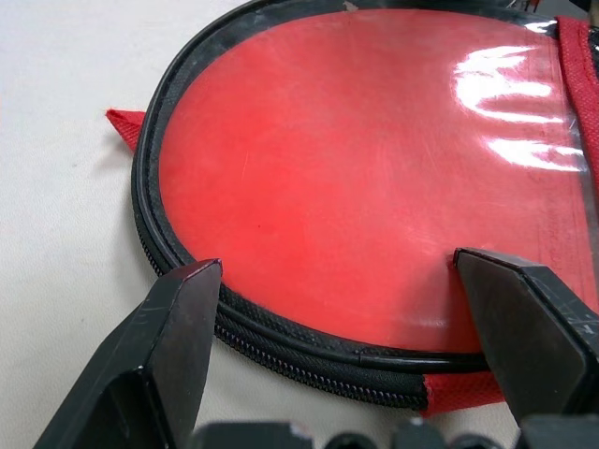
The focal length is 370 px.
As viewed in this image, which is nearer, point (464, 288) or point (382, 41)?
point (464, 288)

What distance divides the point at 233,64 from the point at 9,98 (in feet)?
0.352

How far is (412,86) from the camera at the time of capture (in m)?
0.143

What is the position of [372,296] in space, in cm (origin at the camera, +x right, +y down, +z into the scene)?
(1.9, 1.9, 9.9)

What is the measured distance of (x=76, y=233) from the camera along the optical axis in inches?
5.06

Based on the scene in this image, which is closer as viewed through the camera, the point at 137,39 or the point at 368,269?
the point at 368,269

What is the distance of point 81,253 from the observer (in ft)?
0.407

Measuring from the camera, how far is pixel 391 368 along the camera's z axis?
0.086 metres

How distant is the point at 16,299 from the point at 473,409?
0.445ft

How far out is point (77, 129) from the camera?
0.157 m

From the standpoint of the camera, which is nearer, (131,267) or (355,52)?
(131,267)

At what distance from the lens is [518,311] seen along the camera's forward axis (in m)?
0.074

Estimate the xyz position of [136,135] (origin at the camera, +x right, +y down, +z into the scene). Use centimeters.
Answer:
(-6.6, -3.7, 14.9)

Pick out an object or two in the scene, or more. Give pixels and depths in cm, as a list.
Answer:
- paddle [365, 178]: 12.1 cm

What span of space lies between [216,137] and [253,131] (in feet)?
0.043

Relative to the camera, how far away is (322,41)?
0.161 meters

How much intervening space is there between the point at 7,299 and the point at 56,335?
0.89 inches

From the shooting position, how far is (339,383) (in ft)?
0.282
